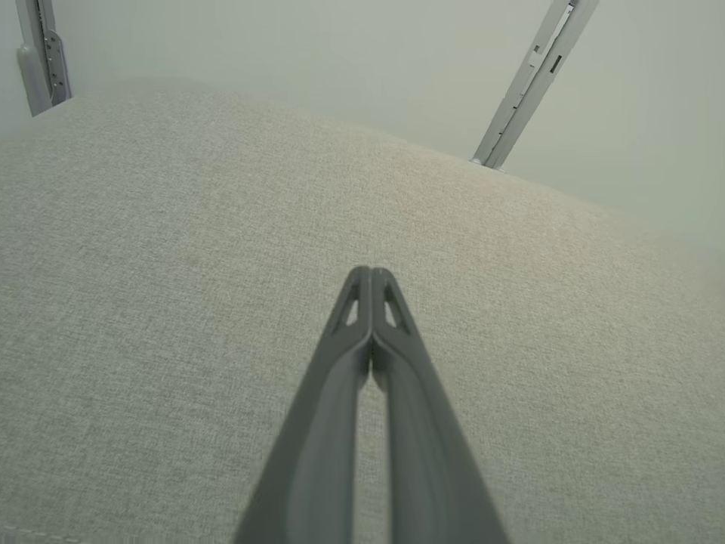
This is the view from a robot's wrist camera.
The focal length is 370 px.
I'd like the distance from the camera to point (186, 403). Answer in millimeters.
190 millimetres
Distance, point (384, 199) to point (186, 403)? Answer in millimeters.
244 millimetres
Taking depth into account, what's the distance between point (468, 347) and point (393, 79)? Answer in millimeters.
701 millimetres
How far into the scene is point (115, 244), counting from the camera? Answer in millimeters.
236 millimetres
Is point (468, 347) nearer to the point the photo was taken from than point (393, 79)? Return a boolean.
true
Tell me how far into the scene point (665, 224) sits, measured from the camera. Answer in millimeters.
934 millimetres
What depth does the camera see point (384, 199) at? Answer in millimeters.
355 millimetres
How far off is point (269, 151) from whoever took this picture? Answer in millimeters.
362 millimetres
